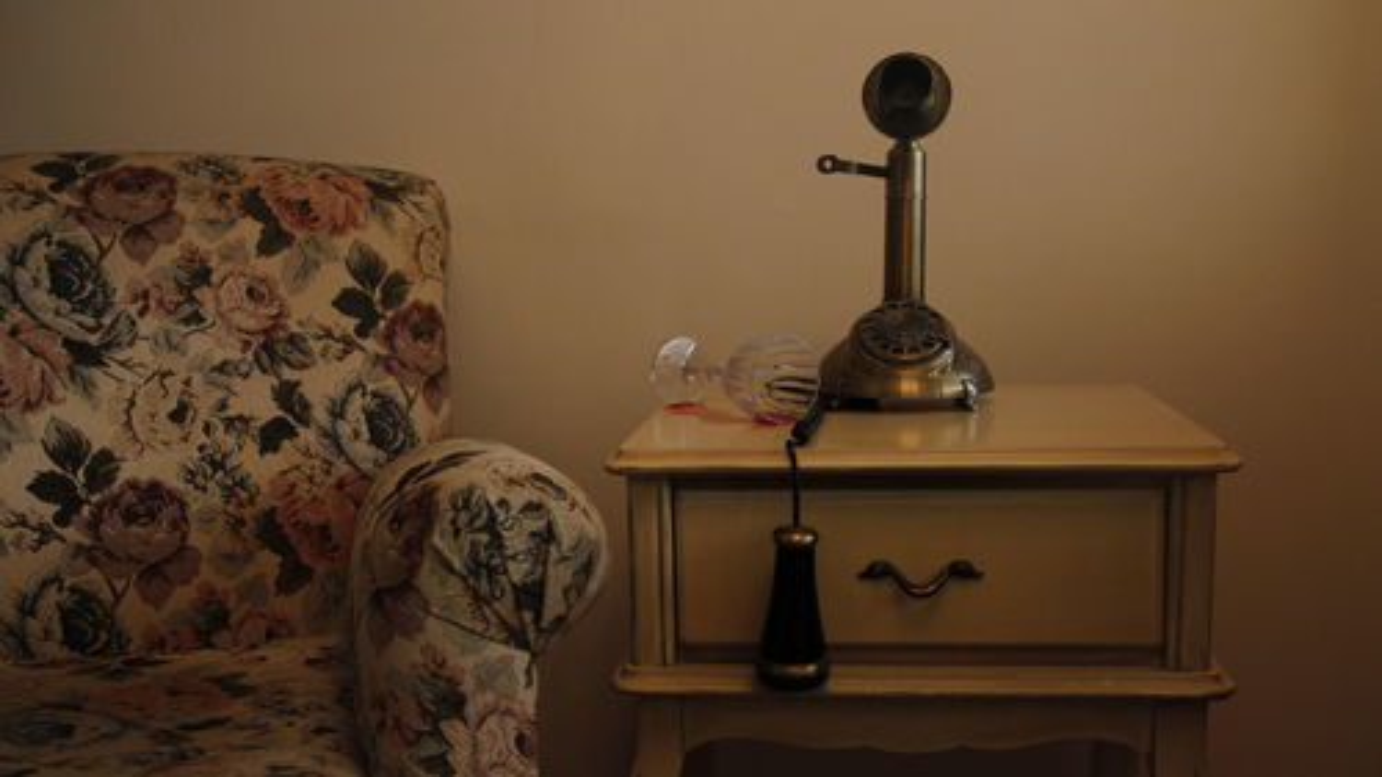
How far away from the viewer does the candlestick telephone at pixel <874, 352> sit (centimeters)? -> The depth is 183 centimeters.
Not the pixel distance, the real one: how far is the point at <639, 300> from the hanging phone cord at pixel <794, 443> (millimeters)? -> Estimated: 527 millimeters.
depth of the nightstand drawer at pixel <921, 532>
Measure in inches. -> Roughly 66 inches.
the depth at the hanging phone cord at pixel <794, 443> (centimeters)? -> It's 168 centimeters away.
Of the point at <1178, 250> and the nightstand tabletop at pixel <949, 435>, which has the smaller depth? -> The nightstand tabletop at pixel <949, 435> is closer.
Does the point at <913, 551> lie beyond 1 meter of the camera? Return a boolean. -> True
